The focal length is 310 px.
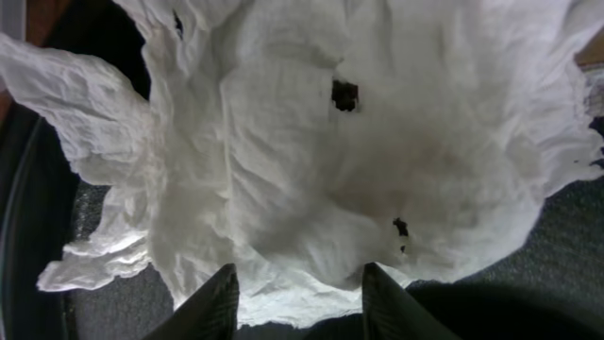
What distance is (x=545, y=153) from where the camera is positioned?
99 mm

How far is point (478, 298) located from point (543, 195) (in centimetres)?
4.7

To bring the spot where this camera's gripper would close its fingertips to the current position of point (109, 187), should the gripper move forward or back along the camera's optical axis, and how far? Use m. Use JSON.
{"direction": "forward", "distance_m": 0.021}

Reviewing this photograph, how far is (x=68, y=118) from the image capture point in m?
0.101

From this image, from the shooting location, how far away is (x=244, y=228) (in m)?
0.100

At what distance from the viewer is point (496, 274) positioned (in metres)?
0.116

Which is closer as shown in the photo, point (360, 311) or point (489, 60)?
point (489, 60)

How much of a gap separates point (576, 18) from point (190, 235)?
0.137m

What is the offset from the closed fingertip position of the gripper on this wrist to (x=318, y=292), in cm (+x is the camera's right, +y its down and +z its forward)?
(0.6, 0.9, 1.3)

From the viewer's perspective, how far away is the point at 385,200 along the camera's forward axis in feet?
0.336

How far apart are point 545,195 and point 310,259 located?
0.082 meters

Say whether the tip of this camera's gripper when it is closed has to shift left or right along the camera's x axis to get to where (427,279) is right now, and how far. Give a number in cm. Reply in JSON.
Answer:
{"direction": "right", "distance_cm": 4.5}

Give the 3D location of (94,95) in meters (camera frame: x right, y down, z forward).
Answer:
(-0.070, -0.025, 0.102)

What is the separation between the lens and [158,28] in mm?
100

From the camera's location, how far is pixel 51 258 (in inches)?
4.79

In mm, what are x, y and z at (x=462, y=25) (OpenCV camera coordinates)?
(49, -45, 94)

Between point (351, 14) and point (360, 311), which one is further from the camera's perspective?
point (360, 311)

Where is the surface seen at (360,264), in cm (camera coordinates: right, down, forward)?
(1.9, 3.1, 10.1)

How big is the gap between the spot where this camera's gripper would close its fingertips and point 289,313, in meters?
0.030

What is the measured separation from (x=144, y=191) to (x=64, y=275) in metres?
0.045

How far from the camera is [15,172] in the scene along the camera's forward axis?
0.364 feet

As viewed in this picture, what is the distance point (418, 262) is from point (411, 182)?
27mm

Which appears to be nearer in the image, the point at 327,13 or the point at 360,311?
the point at 327,13

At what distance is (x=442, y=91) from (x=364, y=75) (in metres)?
0.025

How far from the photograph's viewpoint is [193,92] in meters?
0.103
